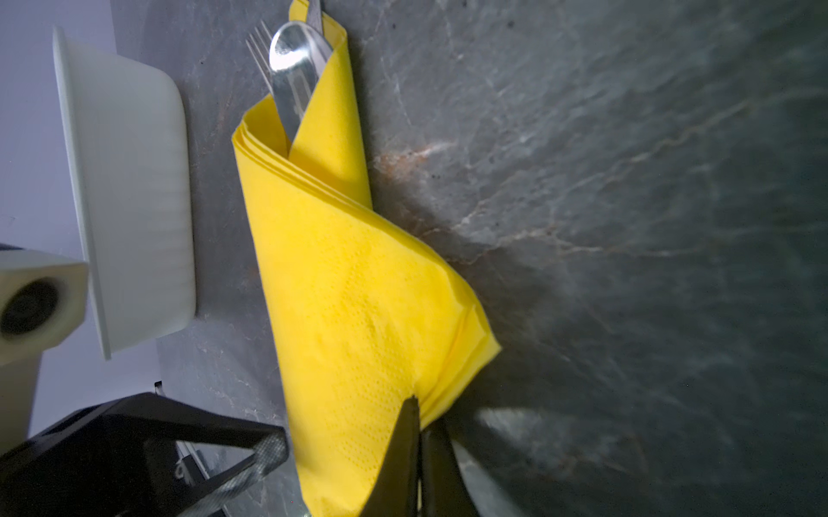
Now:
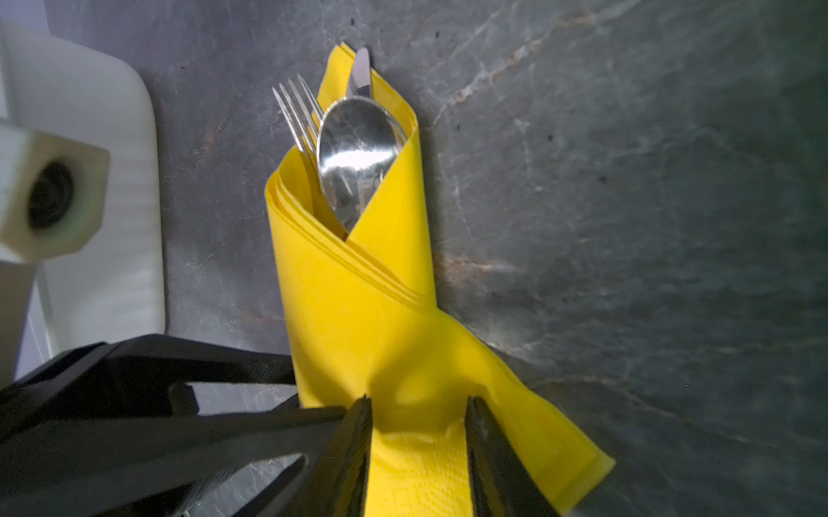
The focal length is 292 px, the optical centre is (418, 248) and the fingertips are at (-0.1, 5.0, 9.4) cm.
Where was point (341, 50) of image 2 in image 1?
[298, 2]
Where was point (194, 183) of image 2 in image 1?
[212, 162]
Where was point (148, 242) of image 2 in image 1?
[181, 225]
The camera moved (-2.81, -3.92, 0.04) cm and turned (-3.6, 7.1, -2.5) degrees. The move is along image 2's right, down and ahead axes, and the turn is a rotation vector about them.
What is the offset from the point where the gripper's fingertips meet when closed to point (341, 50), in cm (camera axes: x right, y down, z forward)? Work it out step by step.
Same point in image 1: (298, 2)
Lens distortion: small
Without the rotation = (298, 2) rotated by (3.6, -7.1, 2.5) degrees = (257, -55)
Shift in y = -55 − 50 = -105 px
Pixels from centre = -55 − 248 = -303 px
Depth = (focal length × move down − pixels from centre × move ahead) / shift = (292 × (-3.92) − (-303) × 0.04) / (-105) = (-1144.64 − (-12.12)) / (-105) = -1132.52 / (-105) = 10.8 cm
Right of the camera ≈ -2.9 cm
Down from the camera ≈ -6.9 cm
From the fingertips = (right, down, depth) − fingertips = (-2.9, -6.9, 10.8) − (-0.1, 5.0, 9.4) = (-2.8, -11.9, 1.4) cm
Would closing now pinch that exact spot? no
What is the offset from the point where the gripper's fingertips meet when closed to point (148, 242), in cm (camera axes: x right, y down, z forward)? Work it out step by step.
Same point in image 1: (181, 225)
Lens distortion: small
Without the rotation = (181, 225) rotated by (3.6, -7.1, 2.5) degrees = (113, 190)
Shift in y = 190 − 242 = -52 px
Pixels from centre = 190 − 248 = -58 px
Depth = (focal length × move down − pixels from centre × move ahead) / shift = (292 × (-3.92) − (-58) × 0.04) / (-52) = (-1144.64 − (-2.32)) / (-52) = -1142.32 / (-52) = 22.0 cm
Right of the camera = (x − centre x) × depth / focal length = (148 − 418) × 22.0 / 292 = -20.3 cm
Down from the camera = (y − centre y) × depth / focal length = (242 − 248) × 22.0 / 292 = -0.5 cm
From the fingertips = (right, down, depth) − fingertips = (-20.3, -0.5, 22.0) − (-0.1, 5.0, 9.4) = (-20.2, -5.5, 12.6) cm
Would closing now pinch that exact spot? no
